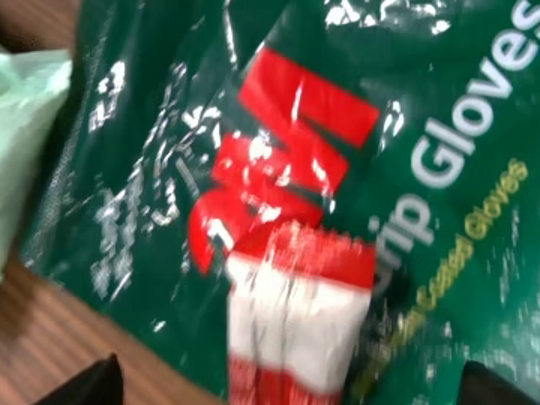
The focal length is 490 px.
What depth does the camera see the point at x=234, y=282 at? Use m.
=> ~0.107 m
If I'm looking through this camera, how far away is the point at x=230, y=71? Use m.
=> ~0.109 m
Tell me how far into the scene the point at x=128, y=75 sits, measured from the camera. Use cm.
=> ~12.1 cm
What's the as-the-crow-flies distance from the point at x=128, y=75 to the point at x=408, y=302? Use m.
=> ~0.085 m
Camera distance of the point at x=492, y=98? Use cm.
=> ~8.9 cm
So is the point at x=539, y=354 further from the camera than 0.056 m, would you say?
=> Yes
